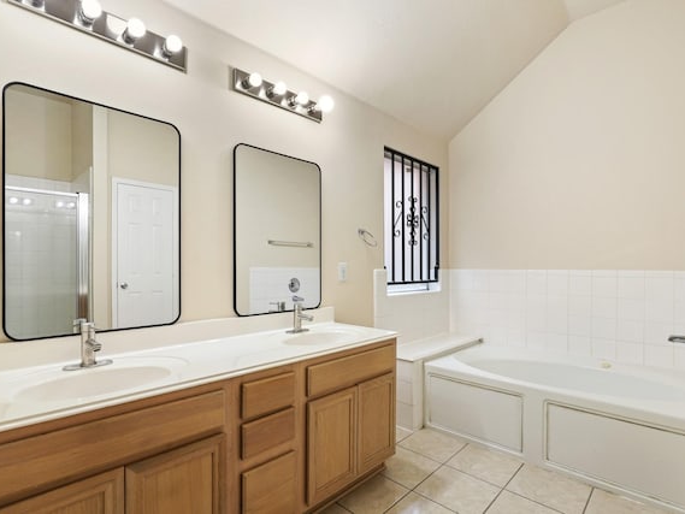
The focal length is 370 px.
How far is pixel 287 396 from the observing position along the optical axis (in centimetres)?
150

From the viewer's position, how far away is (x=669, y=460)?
1.84 m

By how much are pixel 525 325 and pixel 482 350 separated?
434 millimetres

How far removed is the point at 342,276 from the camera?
2524 mm

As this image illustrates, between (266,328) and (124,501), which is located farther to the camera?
(266,328)

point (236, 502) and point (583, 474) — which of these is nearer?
point (236, 502)

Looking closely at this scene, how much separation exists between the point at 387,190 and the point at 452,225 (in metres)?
0.88

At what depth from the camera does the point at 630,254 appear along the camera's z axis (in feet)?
8.92

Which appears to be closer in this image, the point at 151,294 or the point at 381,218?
the point at 151,294

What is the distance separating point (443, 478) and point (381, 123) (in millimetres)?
2406

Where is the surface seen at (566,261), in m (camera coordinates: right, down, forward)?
(1.78, 0.04, 2.98)

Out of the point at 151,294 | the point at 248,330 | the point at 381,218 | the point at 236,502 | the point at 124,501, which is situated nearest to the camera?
the point at 124,501

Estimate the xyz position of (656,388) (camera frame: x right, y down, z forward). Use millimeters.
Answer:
(2012, 841, 2408)

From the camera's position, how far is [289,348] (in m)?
1.66

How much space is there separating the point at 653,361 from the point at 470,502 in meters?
1.78

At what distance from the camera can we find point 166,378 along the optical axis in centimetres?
119

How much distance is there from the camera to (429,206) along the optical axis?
11.5 feet

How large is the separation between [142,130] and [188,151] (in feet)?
0.69

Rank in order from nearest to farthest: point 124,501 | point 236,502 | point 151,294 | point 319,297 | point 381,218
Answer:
point 124,501 → point 236,502 → point 151,294 → point 319,297 → point 381,218

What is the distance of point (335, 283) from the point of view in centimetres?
248

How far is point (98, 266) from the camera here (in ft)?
4.81

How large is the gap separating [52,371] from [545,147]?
3.47m

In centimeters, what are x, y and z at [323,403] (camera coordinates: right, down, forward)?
(-9, 65, 165)
